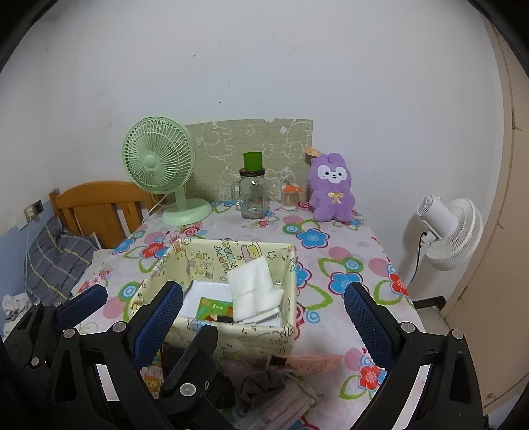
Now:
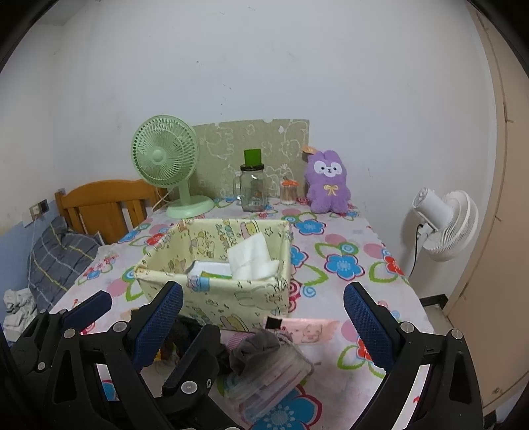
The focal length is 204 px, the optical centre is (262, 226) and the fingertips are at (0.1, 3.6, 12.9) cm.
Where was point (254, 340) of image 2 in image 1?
[260, 382]
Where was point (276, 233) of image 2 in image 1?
[280, 257]
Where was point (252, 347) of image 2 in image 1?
[257, 388]
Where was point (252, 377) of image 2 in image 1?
[257, 412]
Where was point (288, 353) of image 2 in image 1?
[292, 389]
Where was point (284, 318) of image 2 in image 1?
[288, 356]
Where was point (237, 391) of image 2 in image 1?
[244, 425]
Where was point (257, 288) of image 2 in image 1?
[263, 334]
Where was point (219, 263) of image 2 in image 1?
[219, 283]
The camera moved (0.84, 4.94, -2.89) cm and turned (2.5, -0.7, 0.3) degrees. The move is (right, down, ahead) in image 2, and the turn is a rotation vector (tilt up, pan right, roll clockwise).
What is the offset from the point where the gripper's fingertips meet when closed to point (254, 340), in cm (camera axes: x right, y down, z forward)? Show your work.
Same point in image 1: (260, 382)
Lens distortion: too large to triangulate
Depth by eye: about 18.8 cm
Right of the camera: about -0.8 cm
Down from the camera: about 11.8 cm
Offset = (right, down, depth) - fingertips = (-0.8, 11.8, 18.8) - (0.1, 3.6, 12.9) = (-0.9, 8.2, 5.9) cm
If I closed now, would that point be between the fingertips? no
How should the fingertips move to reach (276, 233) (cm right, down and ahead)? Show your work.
Same point in image 1: (280, 257)
Lens distortion: small
Corrected for the turn = (280, 257) rotated by (-2.5, 0.7, -0.3) degrees = (283, 266)
Shift in y = 266 - 233 = 33 px
Pixels from centre = 266 - 226 = 40 px
Depth = (focal length * move down - pixels from centre * move ahead) / shift = (204 * 4.94 - 40 * (-2.89)) / 33 = (1007.76 - (-115.6)) / 33 = 1123.36 / 33 = 34.0 cm
Right of the camera = (x - centre x) * depth / focal length = (276 - 262) * 34.0 / 204 = 2.3 cm
Down from the camera = (y - centre y) * depth / focal length = (233 - 226) * 34.0 / 204 = 1.2 cm
Offset = (right, down, depth) - fingertips = (2.3, 1.2, 34.0) - (0.1, 3.6, 12.9) = (2.2, -2.4, 21.1) cm
If I closed now, would that point be between the fingertips? no
